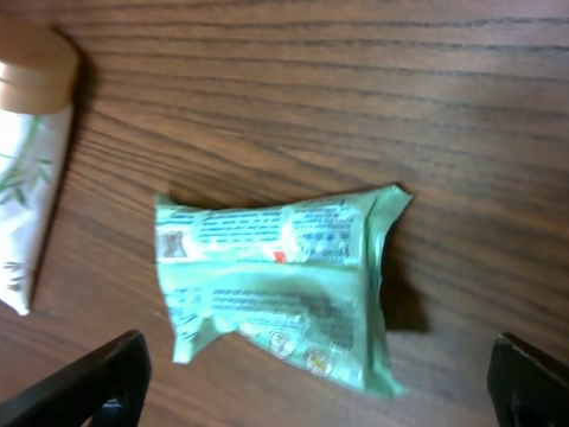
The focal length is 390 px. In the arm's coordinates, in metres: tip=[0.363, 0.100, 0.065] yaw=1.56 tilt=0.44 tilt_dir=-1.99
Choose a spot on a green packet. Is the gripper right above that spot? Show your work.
Green packet: at (268, 271)
Where the gripper would land: (372, 276)
Offset right in the picture ≈ -0.042 m
Offset up in the picture ≈ -0.005 m
Picture right, in the arm's axes = (cos(yaw), sin(yaw)) = (cos(1.56), sin(1.56)) = (0.011, 1.000)
Picture up, in the arm's axes = (-sin(yaw), cos(yaw)) = (-1.000, 0.011)
Move = offset right × picture right + offset up × picture up = -0.042 × (0.011, 1.000) + (-0.005) × (-1.000, 0.011) = (0.005, -0.042) m
Goal = tip + move = (0.363, 0.100) + (0.005, -0.042) = (0.368, 0.058) m
Distance to move = √(0.005² + (-0.042)²) = 0.042 m
Lined up (within 0.02 m)? 0.042 ≥ 0.02, so no
